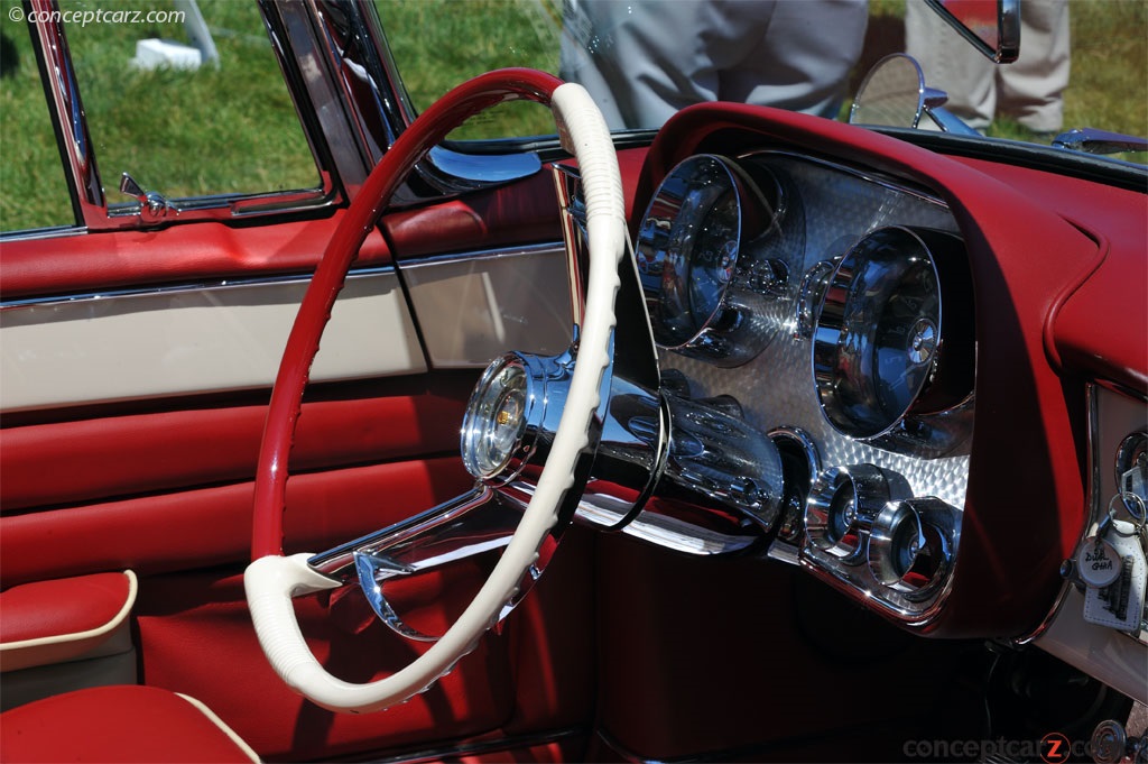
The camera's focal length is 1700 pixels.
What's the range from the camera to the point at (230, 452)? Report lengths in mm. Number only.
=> 1549
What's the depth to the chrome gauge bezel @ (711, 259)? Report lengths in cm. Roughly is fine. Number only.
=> 138
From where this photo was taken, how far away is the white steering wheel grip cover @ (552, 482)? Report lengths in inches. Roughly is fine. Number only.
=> 41
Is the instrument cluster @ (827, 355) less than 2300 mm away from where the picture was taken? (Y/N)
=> Y
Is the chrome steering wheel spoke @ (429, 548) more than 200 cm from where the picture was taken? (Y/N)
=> N
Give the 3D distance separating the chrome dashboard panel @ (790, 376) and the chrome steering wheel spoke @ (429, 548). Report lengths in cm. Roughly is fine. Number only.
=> 33
